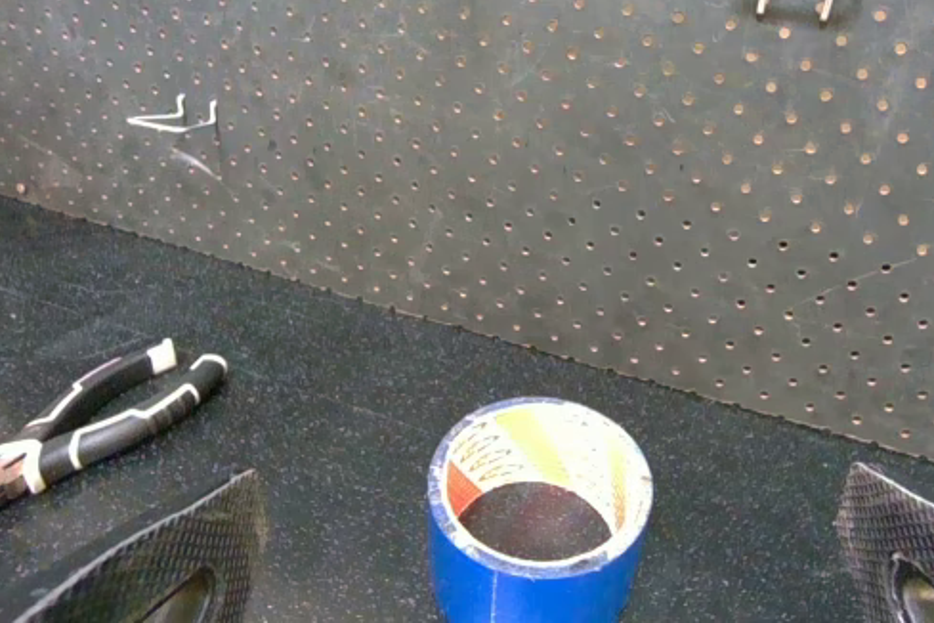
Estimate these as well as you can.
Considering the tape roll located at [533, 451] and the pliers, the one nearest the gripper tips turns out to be the tape roll.
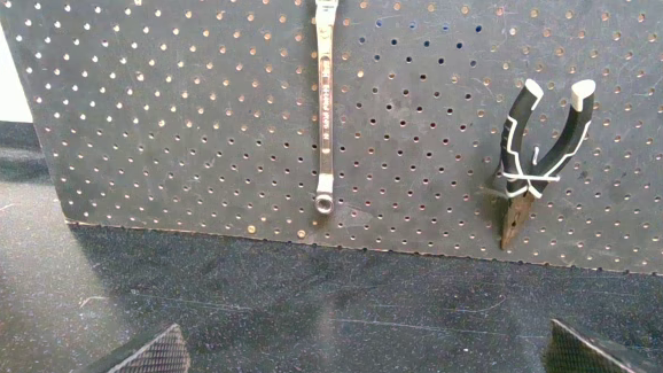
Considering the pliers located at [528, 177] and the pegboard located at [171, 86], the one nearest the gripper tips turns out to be the pliers.
